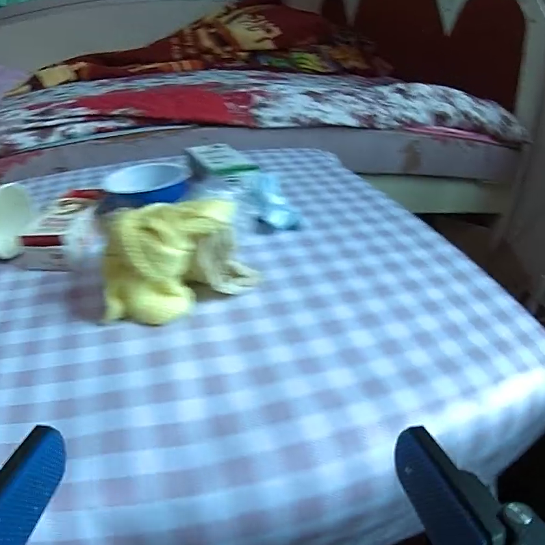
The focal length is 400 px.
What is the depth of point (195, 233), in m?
0.241
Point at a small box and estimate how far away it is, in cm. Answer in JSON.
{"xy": [60, 235], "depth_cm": 30.4}
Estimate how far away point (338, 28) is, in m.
1.253
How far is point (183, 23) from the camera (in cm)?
160.2
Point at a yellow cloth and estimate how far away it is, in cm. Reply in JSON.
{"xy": [160, 247], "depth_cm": 23.2}
